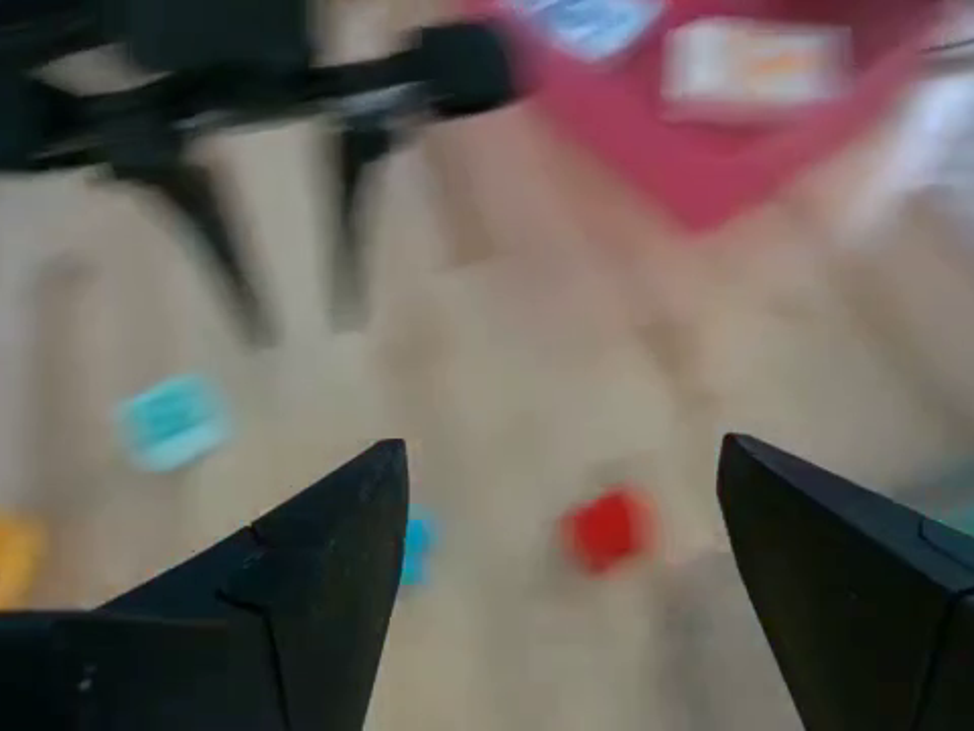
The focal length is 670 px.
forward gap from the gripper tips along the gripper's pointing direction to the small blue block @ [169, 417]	17.9 centimetres
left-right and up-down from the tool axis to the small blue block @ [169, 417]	Left: 16.9 centimetres, then down: 7.3 centimetres
